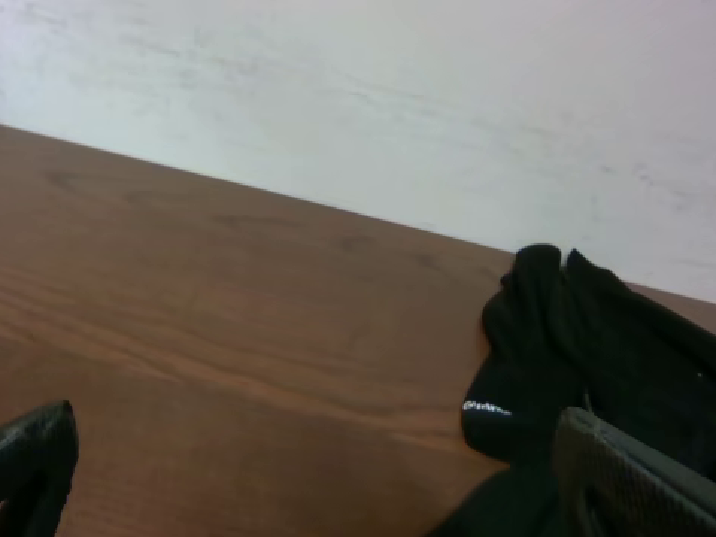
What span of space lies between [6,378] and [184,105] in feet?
1.304

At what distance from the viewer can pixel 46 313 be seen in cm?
33.4

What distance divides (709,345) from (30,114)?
2.699ft

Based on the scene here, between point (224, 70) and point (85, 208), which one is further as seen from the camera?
point (224, 70)

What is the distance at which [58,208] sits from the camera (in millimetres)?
458

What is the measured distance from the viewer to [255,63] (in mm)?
546

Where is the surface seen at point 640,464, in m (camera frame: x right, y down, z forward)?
(0.042, 0.029, 0.076)

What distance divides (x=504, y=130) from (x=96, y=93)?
496 millimetres

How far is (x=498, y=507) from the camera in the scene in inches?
11.54

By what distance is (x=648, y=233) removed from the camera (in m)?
0.625

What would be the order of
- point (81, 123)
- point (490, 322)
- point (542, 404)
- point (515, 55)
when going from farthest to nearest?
point (81, 123) → point (515, 55) → point (490, 322) → point (542, 404)

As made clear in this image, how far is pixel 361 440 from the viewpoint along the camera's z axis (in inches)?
12.51

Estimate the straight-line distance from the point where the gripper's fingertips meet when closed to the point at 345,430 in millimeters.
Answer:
238

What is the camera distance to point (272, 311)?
0.410 meters

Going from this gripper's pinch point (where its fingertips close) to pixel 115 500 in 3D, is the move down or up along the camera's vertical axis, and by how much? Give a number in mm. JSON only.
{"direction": "down", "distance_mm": 85}

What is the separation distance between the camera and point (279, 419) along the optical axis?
31.3 centimetres

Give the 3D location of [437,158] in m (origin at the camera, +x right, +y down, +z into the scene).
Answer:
(0.094, -0.132, 0.591)

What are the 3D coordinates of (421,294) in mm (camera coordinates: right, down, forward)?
(63, 26, 497)

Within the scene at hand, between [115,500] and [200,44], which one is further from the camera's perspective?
[200,44]

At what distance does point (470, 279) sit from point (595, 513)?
47.6 cm

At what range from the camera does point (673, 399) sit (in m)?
0.434

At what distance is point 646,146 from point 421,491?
0.483 metres

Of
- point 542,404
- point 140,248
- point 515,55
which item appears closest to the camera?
point 542,404

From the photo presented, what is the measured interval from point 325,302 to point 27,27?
1.607ft

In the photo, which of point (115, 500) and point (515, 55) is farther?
point (515, 55)

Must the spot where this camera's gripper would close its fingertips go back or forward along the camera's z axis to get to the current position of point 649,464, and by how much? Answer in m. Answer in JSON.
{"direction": "back", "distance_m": 0.019}

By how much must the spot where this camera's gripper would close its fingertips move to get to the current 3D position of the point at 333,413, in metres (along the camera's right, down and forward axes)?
(-0.009, 0.065, 0.235)
